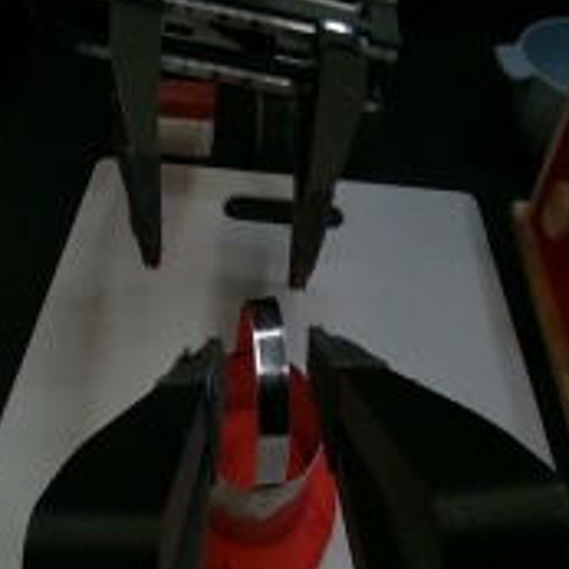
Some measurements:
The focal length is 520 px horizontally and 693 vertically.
I'm checking: the spot at pixel (333, 281) further than 770 mm from the camera?
=> No.
What's the depth of the spot at pixel (471, 439) in this frame?
=> Looks like 86 mm.
Estimate the camera's range to the spot at pixel (245, 169).
=> The camera is 377 mm from the spot at pixel (245, 169).
please estimate depth for the spot at pixel (527, 67)
=> Roughly 450 mm from the viewpoint.
Along the viewing direction, how far away is the spot at pixel (195, 205)?
=> 343 mm or so.
